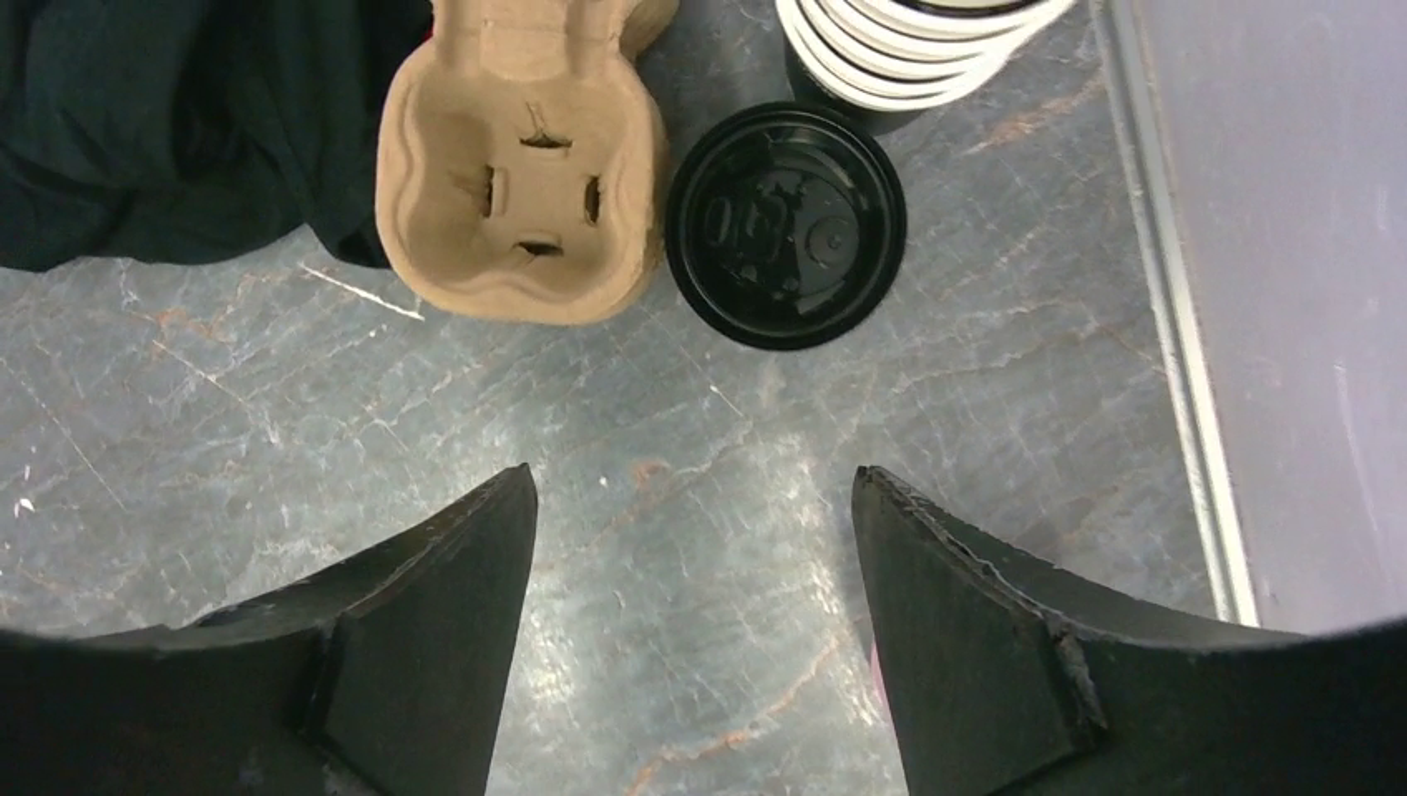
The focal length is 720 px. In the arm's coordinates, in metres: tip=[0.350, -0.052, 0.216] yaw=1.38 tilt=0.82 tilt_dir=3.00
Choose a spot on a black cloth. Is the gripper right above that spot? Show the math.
Black cloth: at (193, 106)
Going straight down, the gripper lands at: (719, 404)
Gap right in the image: about -0.212 m
Gap up in the image: about 0.126 m
Image right, in the arm's axes = (cos(yaw), sin(yaw)) = (cos(1.38), sin(1.38)) = (0.190, 0.982)
Image up, in the arm's axes = (-sin(yaw), cos(yaw)) = (-0.982, 0.190)
Move = gap right * image right + gap up * image up = -0.212 * (0.190, 0.982) + 0.126 * (-0.982, 0.190) = (-0.164, -0.184) m
Goal = tip + move = (0.350, -0.052) + (-0.164, -0.184) = (0.186, -0.236) m
Distance to move = sqrt((-0.164)^2 + (-0.184)^2) = 0.246 m
Lined up (within 0.02 m)? 0.246 >= 0.02, so no
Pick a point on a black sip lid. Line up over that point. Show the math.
Black sip lid: at (788, 216)
Going straight down, the gripper lands at: (719, 404)
Gap right in the image: about 0.029 m
Gap up in the image: about 0.079 m
Image right, in the arm's axes = (cos(yaw), sin(yaw)) = (cos(1.38), sin(1.38)) = (0.190, 0.982)
Image up, in the arm's axes = (-sin(yaw), cos(yaw)) = (-0.982, 0.190)
Move = gap right * image right + gap up * image up = 0.029 * (0.190, 0.982) + 0.079 * (-0.982, 0.190) = (-0.072, 0.043) m
Goal = tip + move = (0.350, -0.052) + (-0.072, 0.043) = (0.278, -0.009) m
Distance to move = sqrt((-0.072)^2 + 0.043^2) = 0.084 m
Lined up before the move (within 0.02 m)? 0.084 >= 0.02, so no
